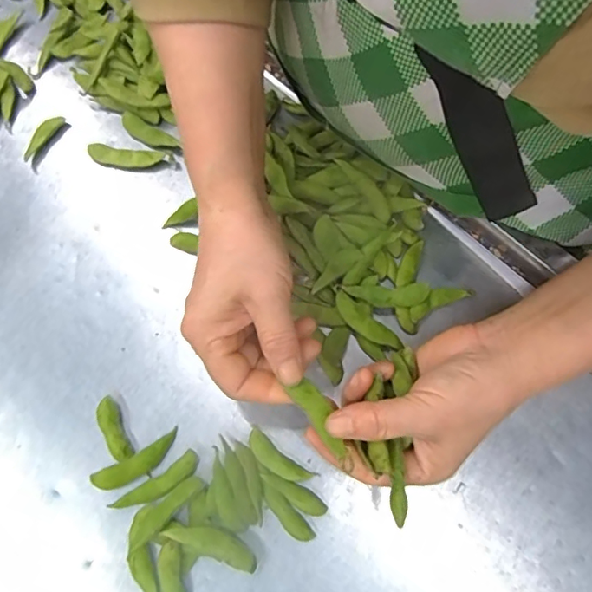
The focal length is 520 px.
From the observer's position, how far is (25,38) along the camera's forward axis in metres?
0.493

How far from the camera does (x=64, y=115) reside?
0.458m

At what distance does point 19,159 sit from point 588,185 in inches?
17.48

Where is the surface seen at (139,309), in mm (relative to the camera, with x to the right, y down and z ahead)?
(-119, 9, 400)

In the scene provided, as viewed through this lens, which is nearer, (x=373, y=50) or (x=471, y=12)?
(x=471, y=12)

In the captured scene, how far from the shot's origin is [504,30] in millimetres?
179

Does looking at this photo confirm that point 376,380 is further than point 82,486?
No

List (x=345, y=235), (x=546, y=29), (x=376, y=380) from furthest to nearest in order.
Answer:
1. (x=345, y=235)
2. (x=376, y=380)
3. (x=546, y=29)

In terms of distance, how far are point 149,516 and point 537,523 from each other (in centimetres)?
25.4

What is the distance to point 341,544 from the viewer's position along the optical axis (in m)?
0.339

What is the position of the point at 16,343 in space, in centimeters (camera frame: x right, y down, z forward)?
(-20.7, 3.5, 39.6)

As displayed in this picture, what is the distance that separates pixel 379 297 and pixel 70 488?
0.811ft

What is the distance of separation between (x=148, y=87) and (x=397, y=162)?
226 millimetres

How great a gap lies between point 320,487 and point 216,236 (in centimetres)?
18.4

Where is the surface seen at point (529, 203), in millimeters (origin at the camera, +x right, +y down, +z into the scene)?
(153, -61, 331)

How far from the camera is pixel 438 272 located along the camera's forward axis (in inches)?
15.44

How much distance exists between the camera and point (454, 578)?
1.081ft

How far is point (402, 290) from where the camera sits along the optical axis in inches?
14.57

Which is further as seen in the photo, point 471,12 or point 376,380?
point 376,380

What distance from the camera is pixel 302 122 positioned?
43.6cm

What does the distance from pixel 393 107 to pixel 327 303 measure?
5.76 inches

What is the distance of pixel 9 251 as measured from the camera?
1.377 feet

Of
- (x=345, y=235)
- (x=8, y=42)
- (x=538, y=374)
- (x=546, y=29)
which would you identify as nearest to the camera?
(x=546, y=29)
